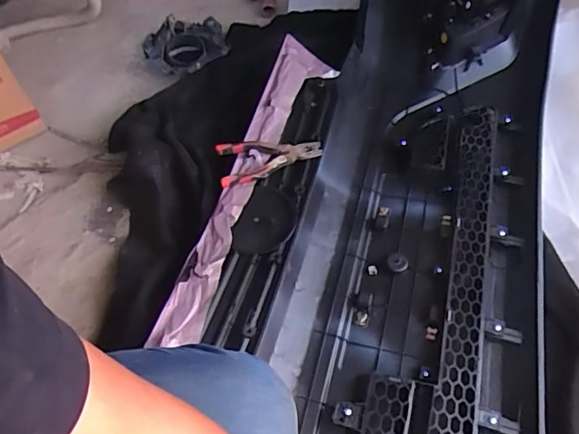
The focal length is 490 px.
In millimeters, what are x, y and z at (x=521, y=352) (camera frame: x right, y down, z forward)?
(353, 207, 746)

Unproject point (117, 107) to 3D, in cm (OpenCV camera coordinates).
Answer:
(-46.1, -29.4, 131.8)

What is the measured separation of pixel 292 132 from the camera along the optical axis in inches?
38.42

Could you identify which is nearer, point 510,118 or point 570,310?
point 570,310

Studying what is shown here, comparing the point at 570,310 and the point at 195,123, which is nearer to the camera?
the point at 570,310

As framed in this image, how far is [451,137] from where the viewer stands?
978 millimetres

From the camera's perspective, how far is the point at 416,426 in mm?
671

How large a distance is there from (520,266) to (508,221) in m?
0.084

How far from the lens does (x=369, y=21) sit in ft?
3.619

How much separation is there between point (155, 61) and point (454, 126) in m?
0.802

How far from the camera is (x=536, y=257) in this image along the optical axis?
2.732ft

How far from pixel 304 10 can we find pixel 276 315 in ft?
3.133

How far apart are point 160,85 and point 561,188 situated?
97.1 centimetres

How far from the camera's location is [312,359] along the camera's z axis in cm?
75.7

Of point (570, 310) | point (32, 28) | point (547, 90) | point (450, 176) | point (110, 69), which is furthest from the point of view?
point (32, 28)

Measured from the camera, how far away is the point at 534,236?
2.783 ft

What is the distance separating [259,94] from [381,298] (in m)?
0.498

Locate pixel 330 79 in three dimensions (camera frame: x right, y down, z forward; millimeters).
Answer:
(88, -295, 1055)

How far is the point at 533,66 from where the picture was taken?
106.2 cm

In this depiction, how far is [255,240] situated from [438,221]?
13.23 inches

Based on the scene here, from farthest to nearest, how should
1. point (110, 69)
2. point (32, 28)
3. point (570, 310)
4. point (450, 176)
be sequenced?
1. point (32, 28)
2. point (110, 69)
3. point (450, 176)
4. point (570, 310)

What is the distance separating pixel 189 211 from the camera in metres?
0.877

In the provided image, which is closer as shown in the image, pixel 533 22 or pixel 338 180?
pixel 338 180
